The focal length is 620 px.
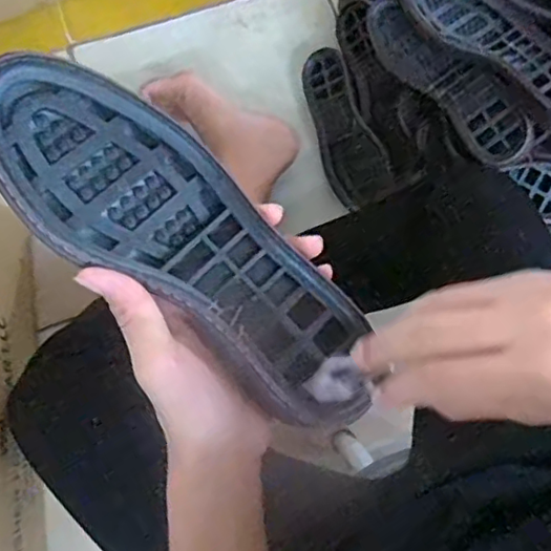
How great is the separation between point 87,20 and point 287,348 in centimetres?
81.4

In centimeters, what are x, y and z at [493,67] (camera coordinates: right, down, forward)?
(24.4, -23.2, 68.4)

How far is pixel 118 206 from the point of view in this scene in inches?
12.95

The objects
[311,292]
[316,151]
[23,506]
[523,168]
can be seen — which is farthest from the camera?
[316,151]

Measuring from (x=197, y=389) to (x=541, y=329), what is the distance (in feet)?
0.534

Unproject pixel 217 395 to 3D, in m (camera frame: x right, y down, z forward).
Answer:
(-0.029, 0.061, 0.317)

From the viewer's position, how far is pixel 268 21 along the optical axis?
0.950 meters

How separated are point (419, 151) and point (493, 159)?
0.368 ft

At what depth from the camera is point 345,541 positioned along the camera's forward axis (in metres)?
0.415

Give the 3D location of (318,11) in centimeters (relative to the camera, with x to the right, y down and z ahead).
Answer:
(6.7, -40.9, 95.2)

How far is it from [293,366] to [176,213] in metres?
0.105

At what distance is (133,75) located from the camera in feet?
3.032

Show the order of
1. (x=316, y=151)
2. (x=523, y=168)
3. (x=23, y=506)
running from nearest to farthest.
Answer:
(x=23, y=506) → (x=523, y=168) → (x=316, y=151)

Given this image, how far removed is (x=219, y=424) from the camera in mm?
318

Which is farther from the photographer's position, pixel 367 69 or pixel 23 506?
pixel 367 69

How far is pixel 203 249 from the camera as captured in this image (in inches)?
13.26

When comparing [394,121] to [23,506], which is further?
[394,121]

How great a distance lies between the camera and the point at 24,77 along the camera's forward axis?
301 millimetres

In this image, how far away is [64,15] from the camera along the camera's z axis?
946mm

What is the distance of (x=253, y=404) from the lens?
1.131 feet

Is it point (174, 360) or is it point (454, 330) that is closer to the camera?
point (454, 330)

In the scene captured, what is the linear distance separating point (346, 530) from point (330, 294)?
175 millimetres

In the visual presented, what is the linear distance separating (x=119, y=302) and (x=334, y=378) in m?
0.116
